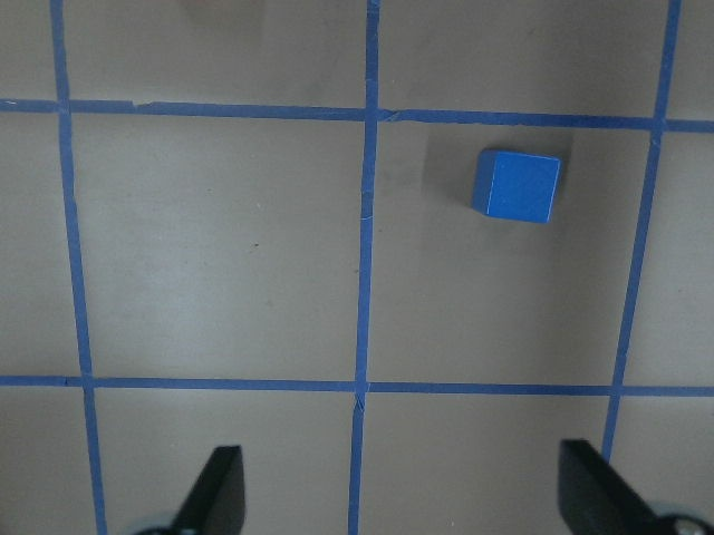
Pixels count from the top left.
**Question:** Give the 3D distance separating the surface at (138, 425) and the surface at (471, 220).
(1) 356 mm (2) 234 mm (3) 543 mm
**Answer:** (1) 356 mm

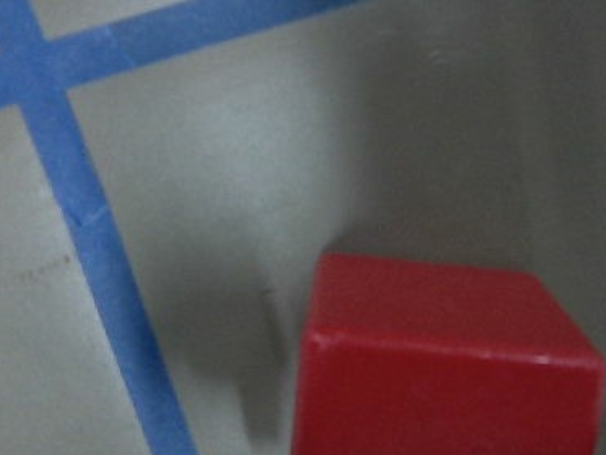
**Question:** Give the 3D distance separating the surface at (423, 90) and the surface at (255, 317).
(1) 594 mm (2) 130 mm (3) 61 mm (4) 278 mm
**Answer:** (3) 61 mm

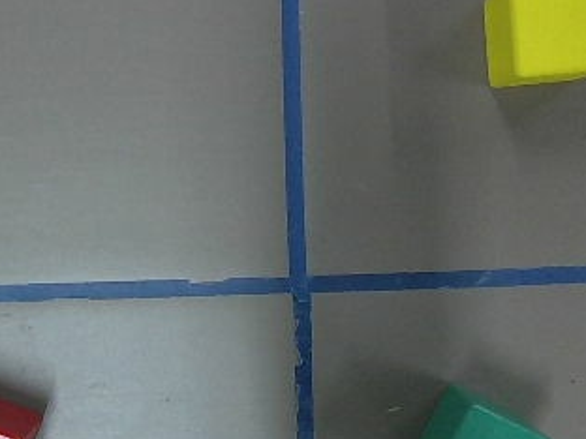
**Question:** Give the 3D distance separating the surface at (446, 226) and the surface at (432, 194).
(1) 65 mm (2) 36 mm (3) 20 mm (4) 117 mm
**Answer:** (3) 20 mm

